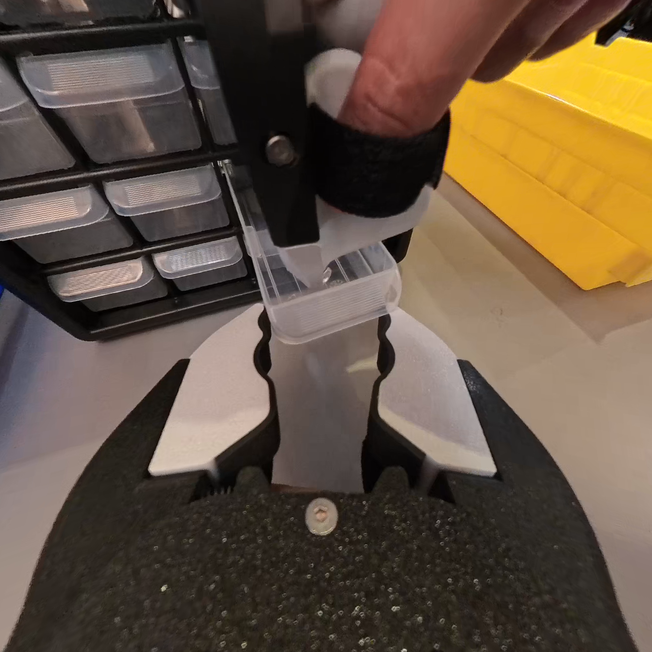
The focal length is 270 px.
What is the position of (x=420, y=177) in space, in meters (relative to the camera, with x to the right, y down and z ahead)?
(0.023, -0.037, 0.067)

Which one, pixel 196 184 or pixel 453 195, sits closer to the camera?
pixel 196 184

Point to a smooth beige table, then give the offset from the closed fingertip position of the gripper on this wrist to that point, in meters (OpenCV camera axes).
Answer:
(494,352), offset (0.122, 0.029, 0.054)

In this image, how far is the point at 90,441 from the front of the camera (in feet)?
0.554

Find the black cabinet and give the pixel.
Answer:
(116, 317)

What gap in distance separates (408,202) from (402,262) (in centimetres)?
18.8

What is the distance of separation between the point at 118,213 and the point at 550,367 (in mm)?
282

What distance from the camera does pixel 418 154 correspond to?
62 millimetres

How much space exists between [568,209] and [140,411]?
0.985ft

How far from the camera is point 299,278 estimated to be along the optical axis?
11.7 cm

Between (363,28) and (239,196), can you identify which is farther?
(239,196)

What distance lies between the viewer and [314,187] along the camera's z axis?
2.99 inches

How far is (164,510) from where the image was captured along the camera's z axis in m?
0.053

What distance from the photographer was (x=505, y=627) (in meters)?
0.038

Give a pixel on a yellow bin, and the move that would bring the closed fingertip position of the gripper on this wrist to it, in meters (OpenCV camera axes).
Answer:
(564,176), offset (0.183, -0.104, 0.066)

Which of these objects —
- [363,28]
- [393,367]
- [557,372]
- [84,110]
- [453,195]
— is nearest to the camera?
[363,28]

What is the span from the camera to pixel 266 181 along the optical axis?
64 mm

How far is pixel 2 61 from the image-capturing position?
10.1 centimetres

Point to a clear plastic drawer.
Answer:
(328, 303)

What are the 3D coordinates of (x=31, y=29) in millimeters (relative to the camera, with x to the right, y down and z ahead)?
(-106, -106, 98)

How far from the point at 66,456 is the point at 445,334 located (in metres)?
0.260
